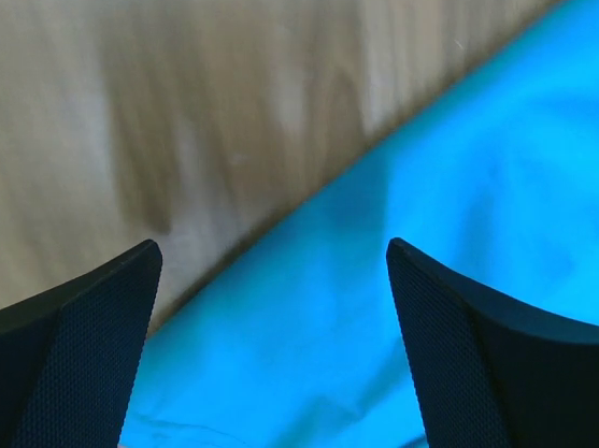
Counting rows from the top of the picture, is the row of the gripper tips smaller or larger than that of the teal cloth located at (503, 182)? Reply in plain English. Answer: The row number is larger for the gripper tips.
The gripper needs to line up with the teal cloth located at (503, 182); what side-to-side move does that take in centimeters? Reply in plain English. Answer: My estimate is 9 cm to the right.
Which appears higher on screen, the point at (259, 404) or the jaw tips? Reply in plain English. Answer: The jaw tips are higher in the camera image.
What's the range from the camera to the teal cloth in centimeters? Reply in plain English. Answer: About 16 cm from the camera.
